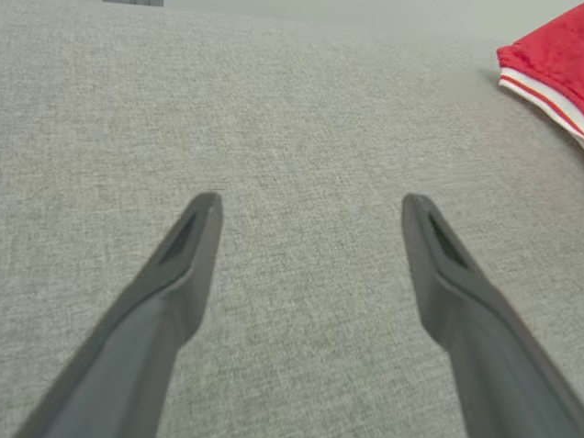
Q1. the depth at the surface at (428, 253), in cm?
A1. Depth: 8.5 cm.

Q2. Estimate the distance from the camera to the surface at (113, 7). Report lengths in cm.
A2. I'd estimate 28.2 cm.

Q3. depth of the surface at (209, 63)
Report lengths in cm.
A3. 24.7 cm or so.

